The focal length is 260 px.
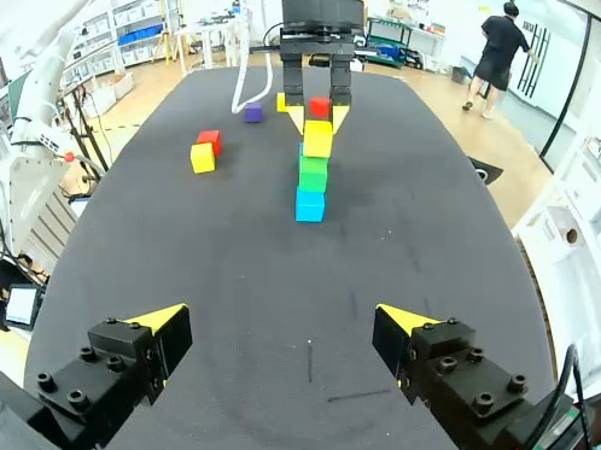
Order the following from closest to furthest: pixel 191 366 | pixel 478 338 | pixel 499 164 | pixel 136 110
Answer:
pixel 191 366
pixel 478 338
pixel 499 164
pixel 136 110

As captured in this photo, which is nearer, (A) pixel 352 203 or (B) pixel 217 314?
(B) pixel 217 314

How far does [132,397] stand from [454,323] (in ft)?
0.342

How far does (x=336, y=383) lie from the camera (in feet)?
0.629

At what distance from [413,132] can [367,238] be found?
1.009 feet

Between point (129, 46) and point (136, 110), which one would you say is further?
point (129, 46)

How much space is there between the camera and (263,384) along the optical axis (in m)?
0.188

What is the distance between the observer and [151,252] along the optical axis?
260 millimetres

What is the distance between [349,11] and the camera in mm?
153

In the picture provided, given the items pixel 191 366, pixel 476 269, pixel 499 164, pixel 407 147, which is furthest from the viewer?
pixel 499 164

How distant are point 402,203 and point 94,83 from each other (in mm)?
4169

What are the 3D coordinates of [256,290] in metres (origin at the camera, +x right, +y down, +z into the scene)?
(-0.043, 0.065, 0.245)

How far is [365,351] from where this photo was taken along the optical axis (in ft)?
0.691

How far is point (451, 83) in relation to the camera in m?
3.258

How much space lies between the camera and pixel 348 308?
23.8 centimetres

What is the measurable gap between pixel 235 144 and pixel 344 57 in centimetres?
23.4

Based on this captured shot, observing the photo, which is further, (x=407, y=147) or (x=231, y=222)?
(x=407, y=147)

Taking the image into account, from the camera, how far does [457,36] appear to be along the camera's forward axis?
3.055 metres

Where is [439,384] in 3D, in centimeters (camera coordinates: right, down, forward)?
(3.8, 4.3, 5.2)

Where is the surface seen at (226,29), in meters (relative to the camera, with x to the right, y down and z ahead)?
(-0.627, -1.694, 1.661)

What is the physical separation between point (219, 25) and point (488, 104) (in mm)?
3361

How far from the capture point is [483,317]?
227 millimetres

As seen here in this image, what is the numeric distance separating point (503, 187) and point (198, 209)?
233.7cm
